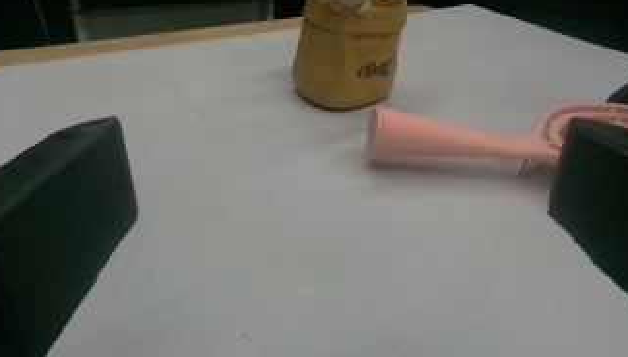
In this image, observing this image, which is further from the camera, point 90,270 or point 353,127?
point 353,127

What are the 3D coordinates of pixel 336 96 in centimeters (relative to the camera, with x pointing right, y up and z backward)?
(1.6, 6.1, -30.6)

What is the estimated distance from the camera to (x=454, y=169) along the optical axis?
10.46 inches

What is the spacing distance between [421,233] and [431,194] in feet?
0.12

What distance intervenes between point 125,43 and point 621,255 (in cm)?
47.2

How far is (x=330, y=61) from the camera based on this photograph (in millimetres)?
296

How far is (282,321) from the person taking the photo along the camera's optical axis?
0.544 feet

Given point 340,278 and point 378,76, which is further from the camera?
point 378,76

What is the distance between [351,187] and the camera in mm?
241

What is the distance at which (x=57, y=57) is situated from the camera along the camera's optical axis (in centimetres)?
39.9

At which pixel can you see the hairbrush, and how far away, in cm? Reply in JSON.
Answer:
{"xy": [454, 138], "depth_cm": 24.3}

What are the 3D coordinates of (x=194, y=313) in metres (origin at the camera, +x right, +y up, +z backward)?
(-0.046, -0.052, -0.165)

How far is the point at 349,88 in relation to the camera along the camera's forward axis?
0.998 feet

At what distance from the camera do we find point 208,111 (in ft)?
0.99

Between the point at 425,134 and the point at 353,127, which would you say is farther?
the point at 353,127

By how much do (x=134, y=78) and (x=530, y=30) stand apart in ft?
1.67

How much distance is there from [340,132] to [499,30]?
0.38m

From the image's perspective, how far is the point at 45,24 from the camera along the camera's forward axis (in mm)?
1345
